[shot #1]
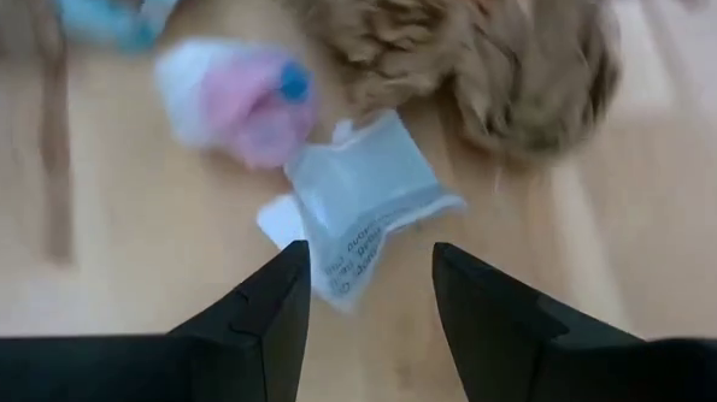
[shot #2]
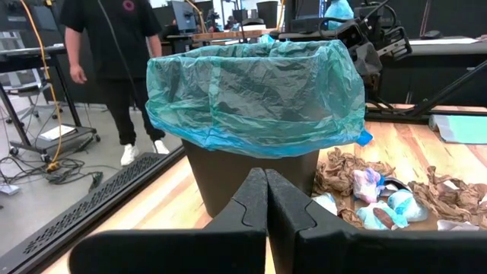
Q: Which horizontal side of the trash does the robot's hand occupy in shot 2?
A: Left.
